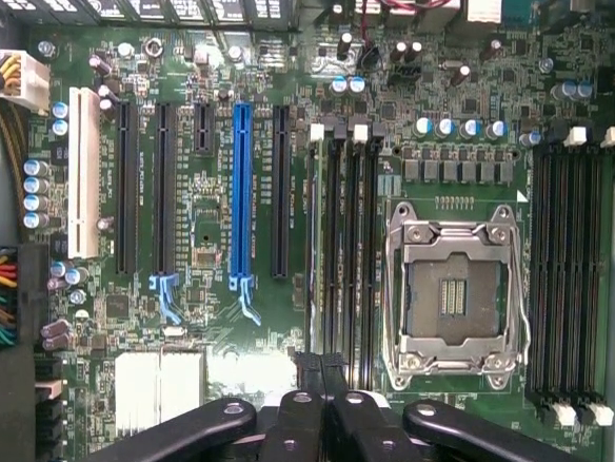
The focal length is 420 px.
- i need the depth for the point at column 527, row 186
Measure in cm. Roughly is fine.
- It's 23 centimeters away.
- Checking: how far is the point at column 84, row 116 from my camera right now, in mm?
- The depth is 210 millimeters.
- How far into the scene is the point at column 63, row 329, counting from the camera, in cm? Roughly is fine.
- 22 centimeters or so.
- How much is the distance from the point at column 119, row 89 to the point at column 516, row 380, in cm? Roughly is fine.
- It's about 27 centimeters.
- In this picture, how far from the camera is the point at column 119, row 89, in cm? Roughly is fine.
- Maybe 22 centimeters.
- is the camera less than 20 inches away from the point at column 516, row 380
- yes
